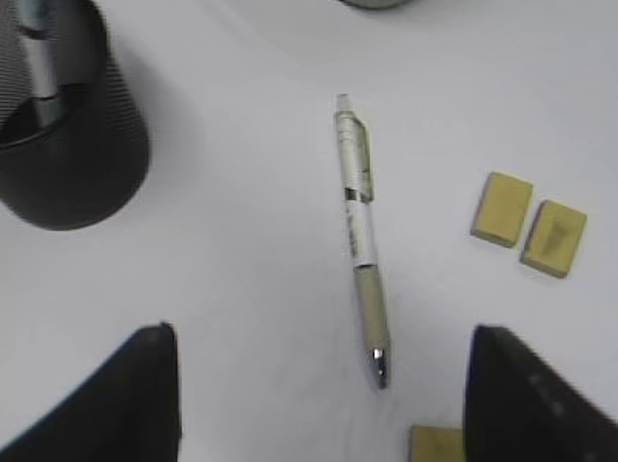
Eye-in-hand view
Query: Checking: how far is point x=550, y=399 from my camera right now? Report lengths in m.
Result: 0.095
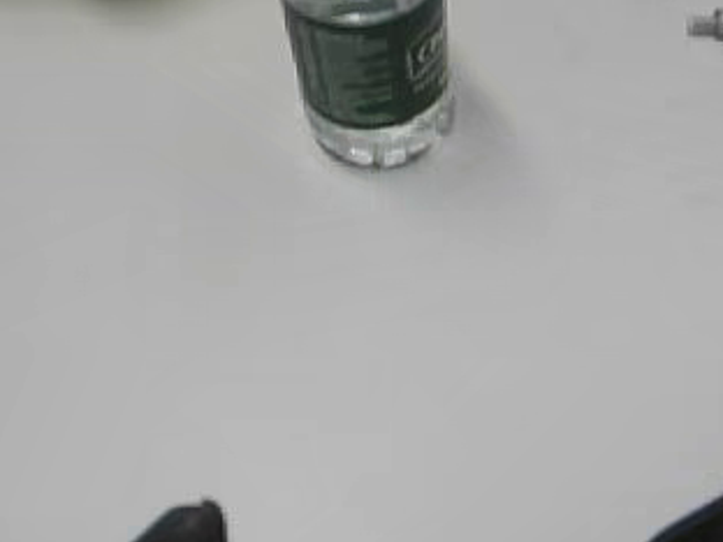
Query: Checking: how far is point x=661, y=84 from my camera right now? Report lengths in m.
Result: 0.452
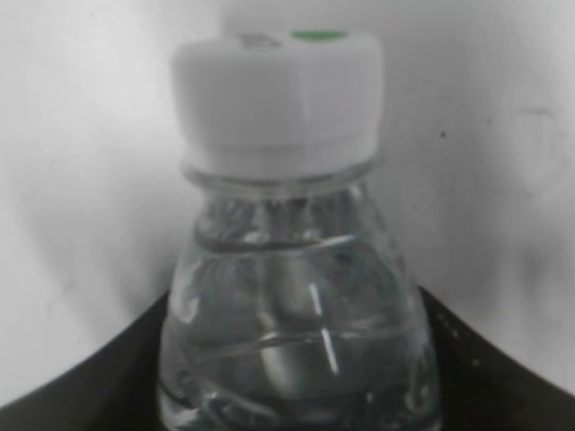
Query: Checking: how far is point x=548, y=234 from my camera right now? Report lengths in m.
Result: 0.113
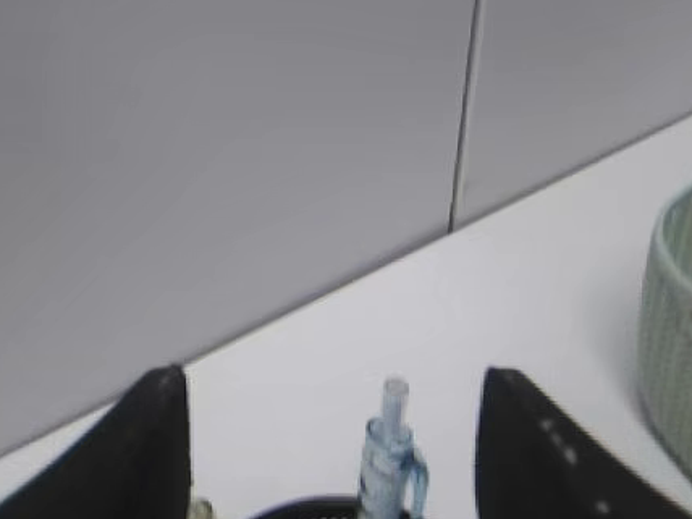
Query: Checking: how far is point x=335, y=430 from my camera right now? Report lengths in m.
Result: 0.324
